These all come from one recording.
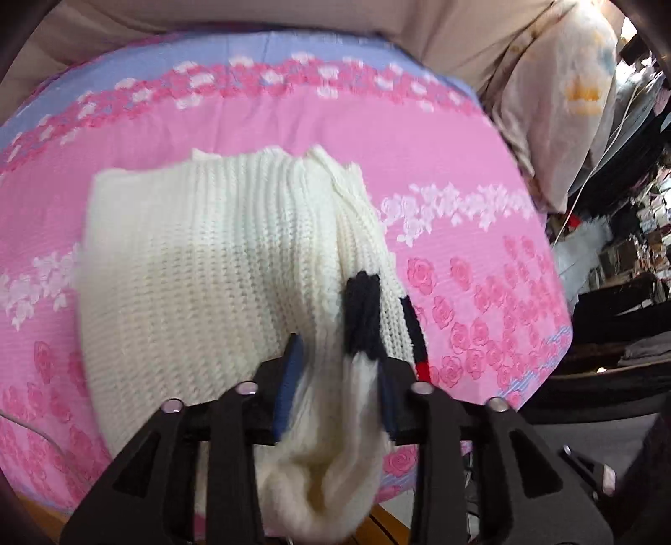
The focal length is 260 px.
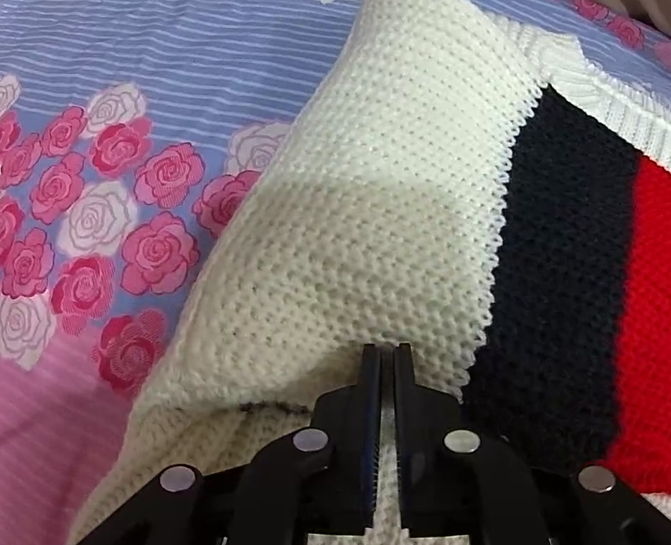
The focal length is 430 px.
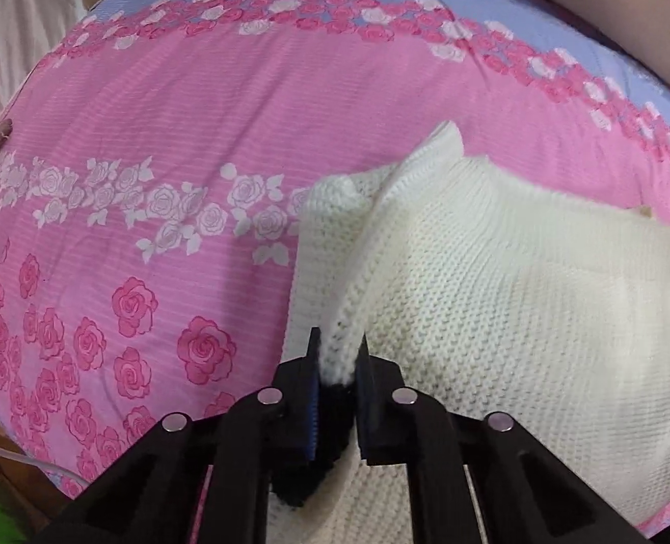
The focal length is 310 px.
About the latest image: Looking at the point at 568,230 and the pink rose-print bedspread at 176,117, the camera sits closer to the point at 568,230.
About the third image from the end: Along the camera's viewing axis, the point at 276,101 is 10.3 inches out.
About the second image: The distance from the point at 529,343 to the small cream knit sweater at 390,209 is 2.3 inches.
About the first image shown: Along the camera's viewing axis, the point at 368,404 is 3.7 inches out.
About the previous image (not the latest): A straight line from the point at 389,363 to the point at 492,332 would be 1.3 inches long.
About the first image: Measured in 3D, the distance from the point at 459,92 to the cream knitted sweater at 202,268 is 24.7 inches.
